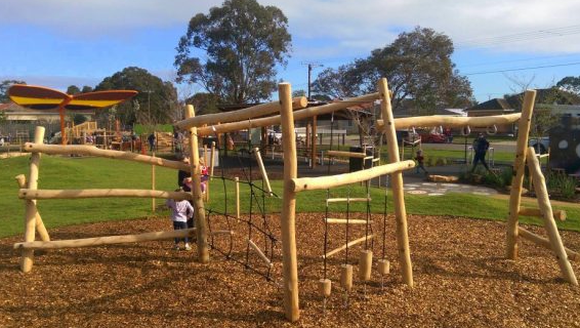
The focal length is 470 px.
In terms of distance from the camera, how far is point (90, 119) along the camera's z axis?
61.3 meters

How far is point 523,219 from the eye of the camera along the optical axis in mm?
9106

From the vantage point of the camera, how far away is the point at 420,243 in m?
7.15

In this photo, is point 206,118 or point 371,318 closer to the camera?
point 371,318

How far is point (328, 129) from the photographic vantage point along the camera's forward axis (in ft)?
248

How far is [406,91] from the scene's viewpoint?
150ft

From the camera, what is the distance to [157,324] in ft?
13.8

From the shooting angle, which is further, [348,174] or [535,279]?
[535,279]

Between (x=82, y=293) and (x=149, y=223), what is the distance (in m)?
3.63

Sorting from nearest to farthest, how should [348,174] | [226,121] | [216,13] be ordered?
[348,174]
[226,121]
[216,13]

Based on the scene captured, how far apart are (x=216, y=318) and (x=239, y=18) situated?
1658 inches

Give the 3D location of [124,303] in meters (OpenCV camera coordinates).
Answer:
(-1.65, 1.40, 4.67)

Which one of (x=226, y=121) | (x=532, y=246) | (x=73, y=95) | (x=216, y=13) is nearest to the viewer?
(x=226, y=121)

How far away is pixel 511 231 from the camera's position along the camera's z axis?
6113 mm

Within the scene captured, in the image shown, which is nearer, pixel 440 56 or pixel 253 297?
pixel 253 297

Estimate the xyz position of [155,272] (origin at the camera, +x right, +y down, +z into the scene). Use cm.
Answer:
(-163, 130, 564)

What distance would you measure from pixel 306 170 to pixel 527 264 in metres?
14.5

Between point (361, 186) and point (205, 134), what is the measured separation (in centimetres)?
739

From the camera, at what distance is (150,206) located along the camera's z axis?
10320 mm

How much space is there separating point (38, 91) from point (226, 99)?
34873 millimetres

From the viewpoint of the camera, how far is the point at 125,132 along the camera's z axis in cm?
4243

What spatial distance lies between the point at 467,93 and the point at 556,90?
70.8 ft

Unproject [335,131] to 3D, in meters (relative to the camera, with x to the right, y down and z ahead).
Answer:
(7.13, -5.06, 73.83)
